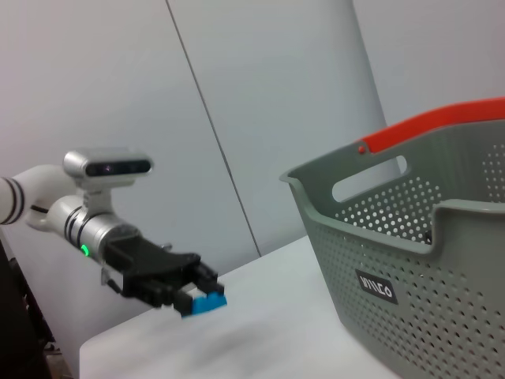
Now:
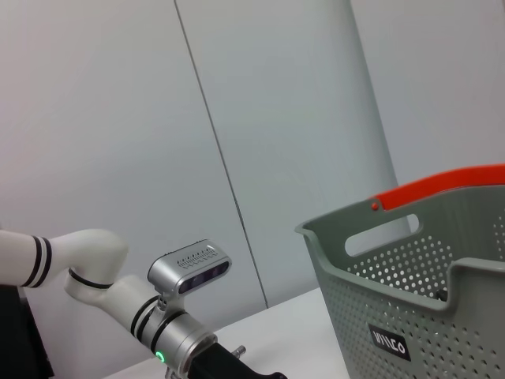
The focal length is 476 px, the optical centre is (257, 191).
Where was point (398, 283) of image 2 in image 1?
[386, 226]
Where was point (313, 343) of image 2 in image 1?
[305, 289]
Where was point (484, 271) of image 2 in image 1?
[469, 212]
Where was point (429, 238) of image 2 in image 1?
[417, 179]
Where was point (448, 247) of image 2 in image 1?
[437, 187]
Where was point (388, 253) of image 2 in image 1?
[376, 196]
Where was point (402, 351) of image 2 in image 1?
[389, 295]
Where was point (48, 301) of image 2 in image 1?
[38, 261]
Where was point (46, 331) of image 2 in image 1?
[39, 291]
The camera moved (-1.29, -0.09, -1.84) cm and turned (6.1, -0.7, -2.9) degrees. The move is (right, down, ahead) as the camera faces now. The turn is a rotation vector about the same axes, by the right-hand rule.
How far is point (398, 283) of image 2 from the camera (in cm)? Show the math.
Same point in image 1: (386, 226)
Lens distortion: small
With the camera's turn undone = (386, 226) rotated by (-6.1, 0.7, 2.9) degrees = (391, 285)
Shift in x = 391 - 398 = -7 px, too small to triangulate
Depth by eye ≈ 62.9 cm
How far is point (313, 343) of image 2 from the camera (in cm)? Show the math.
Same point in image 1: (305, 289)
Lens distortion: small
With the camera's turn undone = (305, 289) rotated by (-6.1, 0.7, 2.9) degrees = (306, 346)
Shift in x = 306 - 313 = -7 px, too small to triangulate
Depth by eye ≈ 70.9 cm
